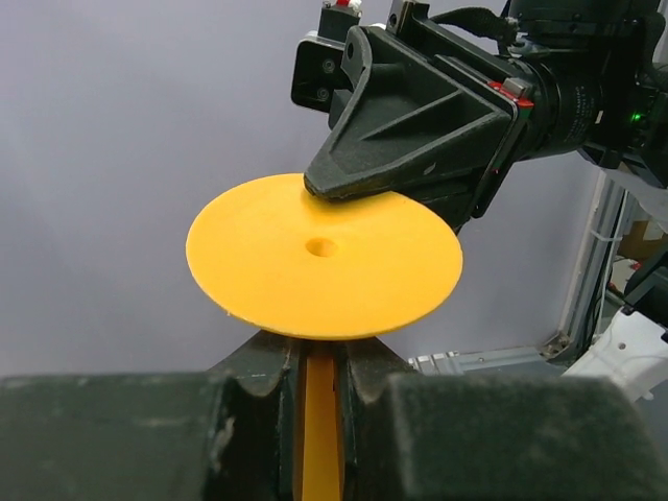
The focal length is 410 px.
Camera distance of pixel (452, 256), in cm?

10.8 centimeters

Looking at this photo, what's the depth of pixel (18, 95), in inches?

18.0 inches

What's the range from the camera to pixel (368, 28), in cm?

19.0 centimeters

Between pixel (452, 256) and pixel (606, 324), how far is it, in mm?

757 millimeters

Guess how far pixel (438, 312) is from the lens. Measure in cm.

70.5 centimeters

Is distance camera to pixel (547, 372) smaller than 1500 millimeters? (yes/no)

Yes

